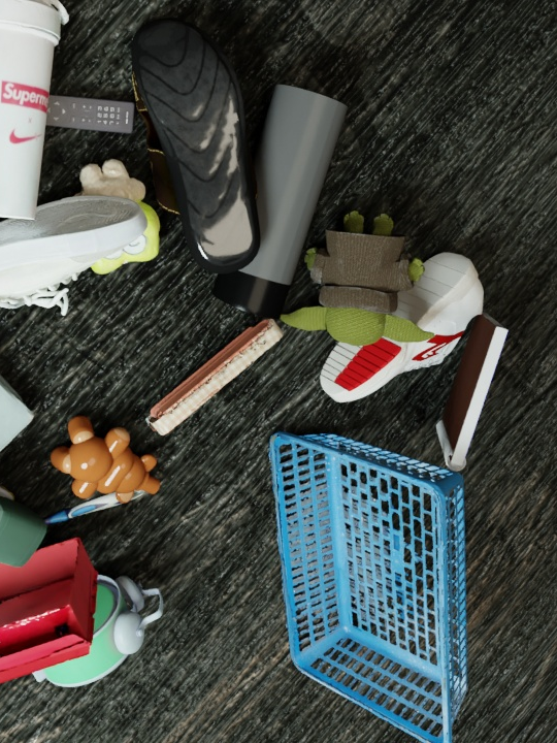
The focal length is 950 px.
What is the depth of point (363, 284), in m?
1.06
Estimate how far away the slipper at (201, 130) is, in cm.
99.4
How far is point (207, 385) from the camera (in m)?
1.07
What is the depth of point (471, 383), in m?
1.15
